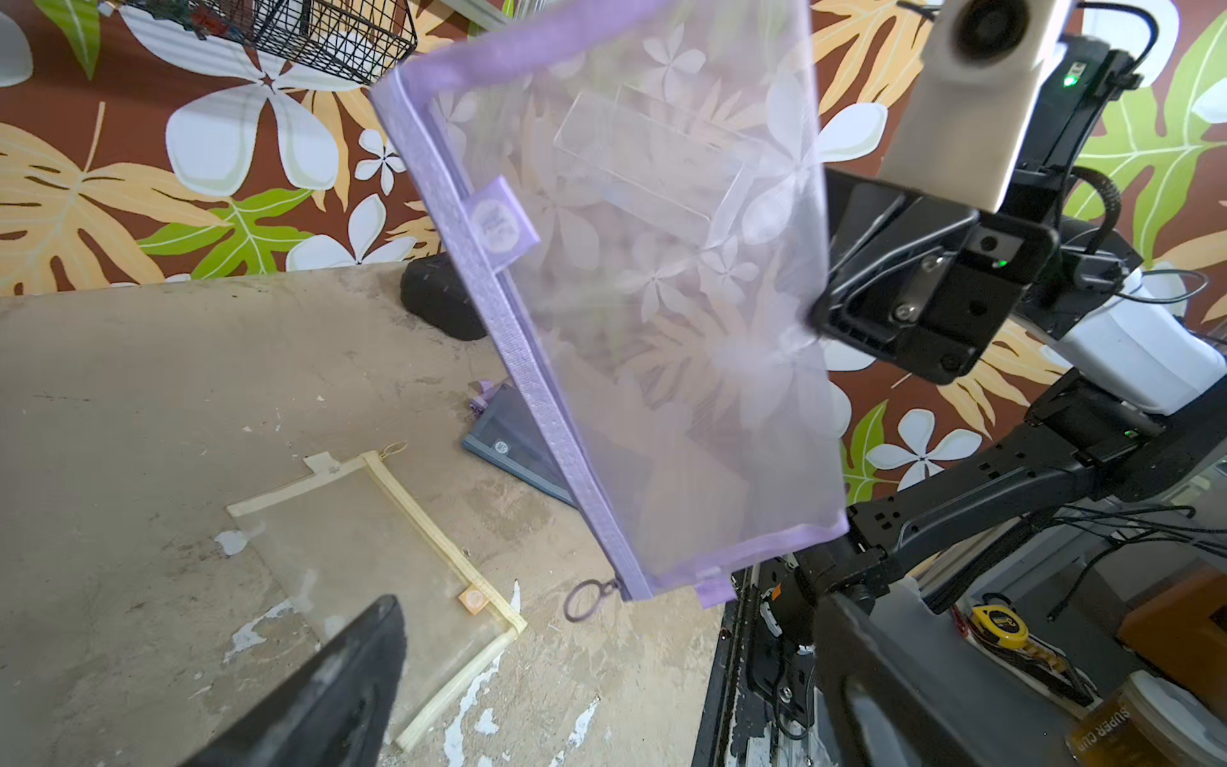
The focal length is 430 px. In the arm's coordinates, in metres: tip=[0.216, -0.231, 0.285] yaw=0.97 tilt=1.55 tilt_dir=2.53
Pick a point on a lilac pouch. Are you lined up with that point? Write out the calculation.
Lilac pouch: at (602, 139)
Going straight down, the gripper lands: below the picture
Offset right in the picture ≈ -0.040 m
Offset up in the picture ≈ 0.084 m
Picture right, in the arm's axes = (cos(yaw), sin(yaw)) = (cos(0.97), sin(0.97)) = (0.565, 0.825)
Picture up, in the arm's axes = (-sin(yaw), cos(yaw)) = (-0.825, 0.565)
Move = offset right * picture right + offset up * picture up = -0.040 * (0.565, 0.825) + 0.084 * (-0.825, 0.565) = (-0.092, 0.014) m
Goal = tip + move = (0.216, -0.231) + (-0.092, 0.014) = (0.124, -0.217) m
Length of the move = sqrt((-0.092)^2 + 0.014^2) = 0.093 m
Lined up (within 0.02 m)? 0.093 >= 0.02, so no
